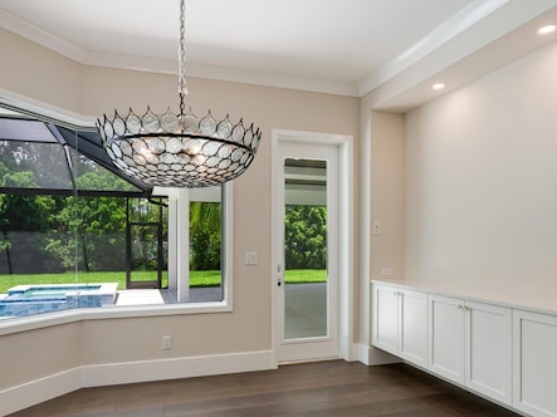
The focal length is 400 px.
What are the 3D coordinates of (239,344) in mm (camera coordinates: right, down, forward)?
(-391, 1362, 3859)

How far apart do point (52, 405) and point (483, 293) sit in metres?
3.52

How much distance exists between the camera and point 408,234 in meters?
4.29

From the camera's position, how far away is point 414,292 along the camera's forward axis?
3.51 metres

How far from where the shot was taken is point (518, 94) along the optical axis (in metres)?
3.17

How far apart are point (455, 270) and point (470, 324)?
79cm

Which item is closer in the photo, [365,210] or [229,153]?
[229,153]

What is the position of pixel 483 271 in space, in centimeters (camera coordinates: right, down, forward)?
(171, 54, 336)

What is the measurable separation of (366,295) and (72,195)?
305 centimetres

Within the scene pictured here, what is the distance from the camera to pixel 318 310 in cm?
436

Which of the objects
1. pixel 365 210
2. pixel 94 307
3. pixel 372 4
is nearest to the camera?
pixel 372 4

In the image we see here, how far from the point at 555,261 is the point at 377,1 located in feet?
7.16

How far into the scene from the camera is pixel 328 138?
4.30m

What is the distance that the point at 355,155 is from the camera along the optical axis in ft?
14.4

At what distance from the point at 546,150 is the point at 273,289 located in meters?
2.54

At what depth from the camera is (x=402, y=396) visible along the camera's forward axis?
3297mm

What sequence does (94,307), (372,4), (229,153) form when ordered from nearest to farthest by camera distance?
(229,153)
(372,4)
(94,307)

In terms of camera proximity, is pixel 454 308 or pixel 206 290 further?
pixel 206 290

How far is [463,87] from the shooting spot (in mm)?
3699

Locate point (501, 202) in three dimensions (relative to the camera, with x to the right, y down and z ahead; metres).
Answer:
(1.77, -0.03, 3.26)

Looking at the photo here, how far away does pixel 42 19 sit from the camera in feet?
9.92

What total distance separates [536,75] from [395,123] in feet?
4.89

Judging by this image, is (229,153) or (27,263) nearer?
(229,153)
